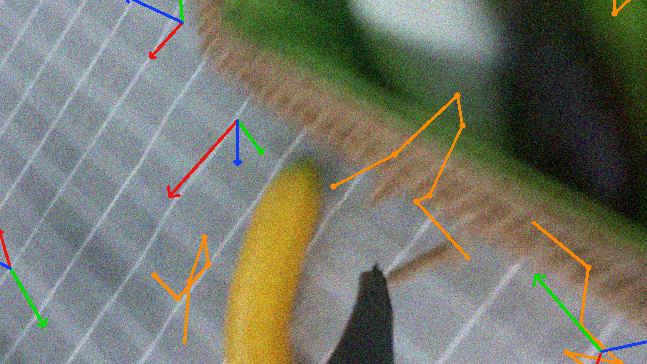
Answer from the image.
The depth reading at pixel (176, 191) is 36.0 centimetres.
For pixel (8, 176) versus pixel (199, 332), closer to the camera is pixel (199, 332).
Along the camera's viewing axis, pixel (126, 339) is 35.4 centimetres out.
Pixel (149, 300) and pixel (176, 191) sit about 7.5 centimetres from each other.
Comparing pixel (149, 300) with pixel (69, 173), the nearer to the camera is pixel (149, 300).
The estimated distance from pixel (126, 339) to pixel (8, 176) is 19.0 centimetres.
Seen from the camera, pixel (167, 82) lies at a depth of 38.7 centimetres.
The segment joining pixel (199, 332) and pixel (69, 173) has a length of 17.7 centimetres.
